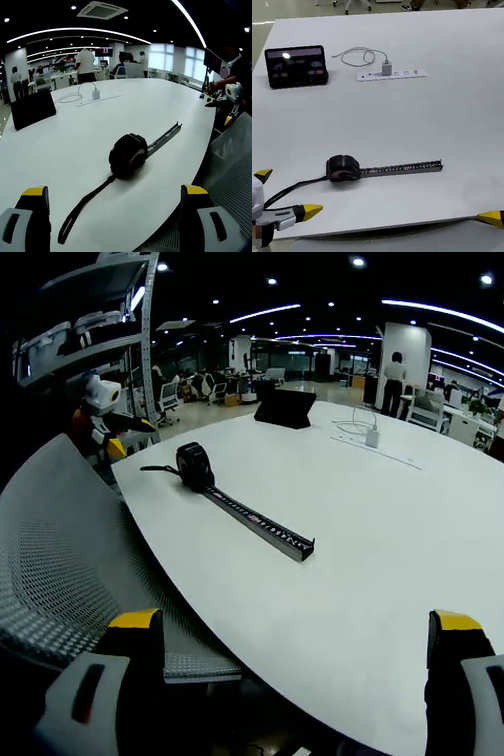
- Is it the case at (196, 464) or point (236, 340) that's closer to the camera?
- the case at (196, 464)
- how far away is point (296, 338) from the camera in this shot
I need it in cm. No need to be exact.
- about 520 cm
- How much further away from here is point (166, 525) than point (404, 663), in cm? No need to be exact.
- about 22 cm
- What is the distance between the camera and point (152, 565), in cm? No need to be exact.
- about 32 cm
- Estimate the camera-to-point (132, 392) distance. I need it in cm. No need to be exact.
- about 133 cm
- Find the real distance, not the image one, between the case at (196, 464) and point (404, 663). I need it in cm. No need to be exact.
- about 43 cm
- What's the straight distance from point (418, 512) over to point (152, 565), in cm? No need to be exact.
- about 47 cm
